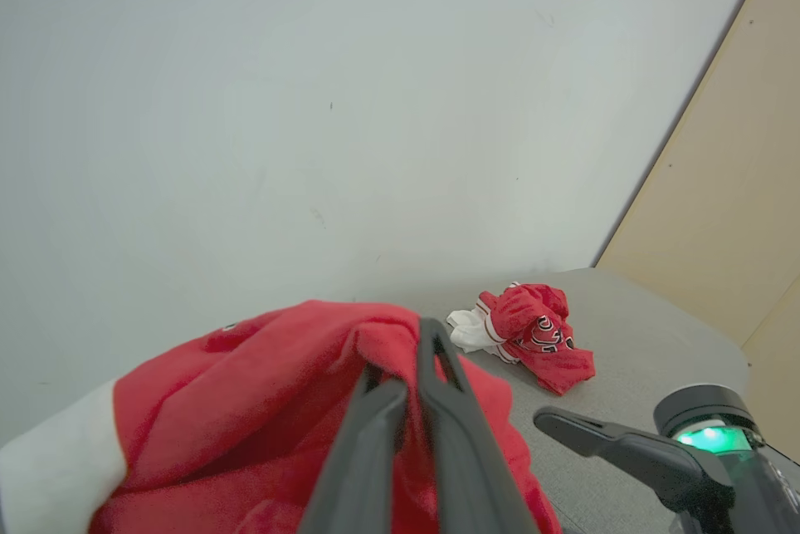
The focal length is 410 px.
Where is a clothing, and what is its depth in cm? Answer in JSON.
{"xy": [514, 325], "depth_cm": 53.2}
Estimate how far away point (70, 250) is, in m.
0.449
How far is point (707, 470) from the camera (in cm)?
14.9
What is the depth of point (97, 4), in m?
0.359
